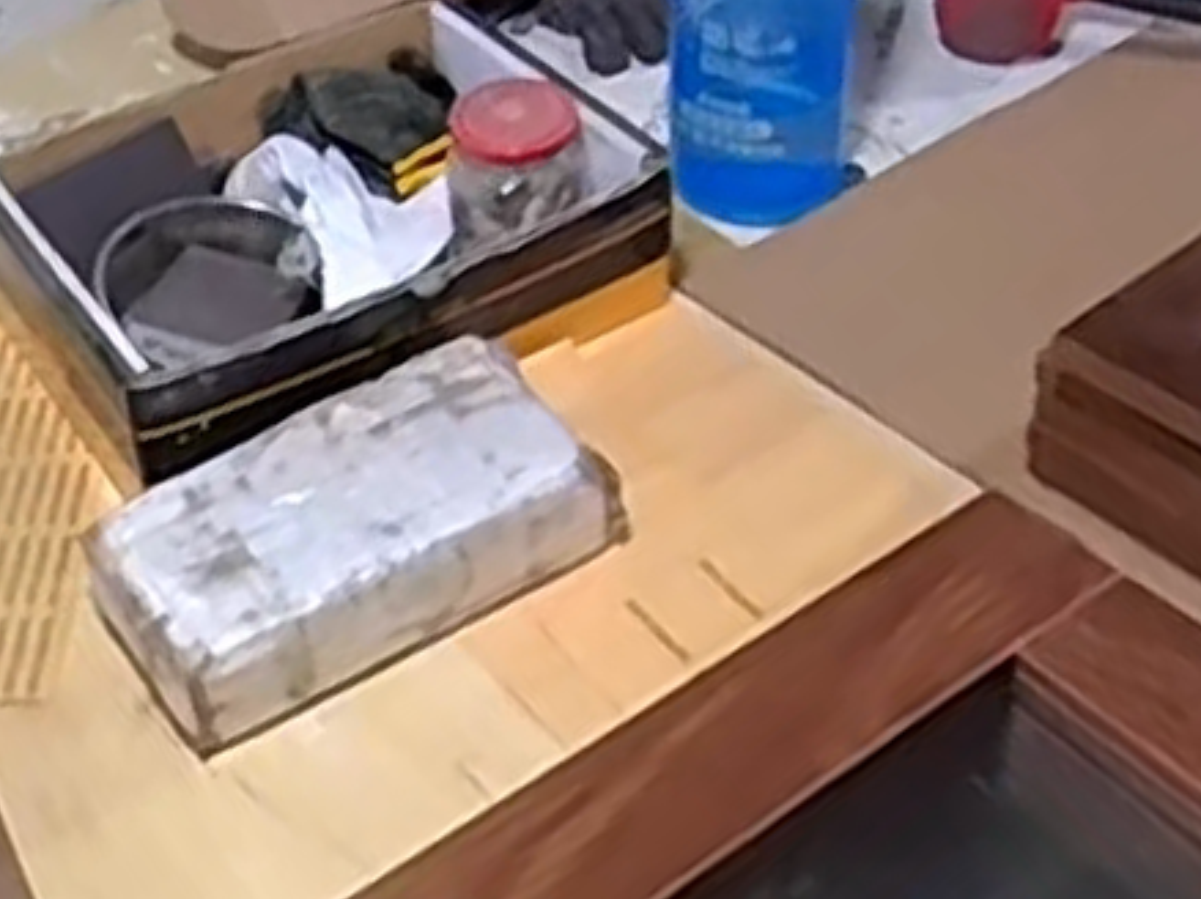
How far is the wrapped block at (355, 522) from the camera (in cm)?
77.4
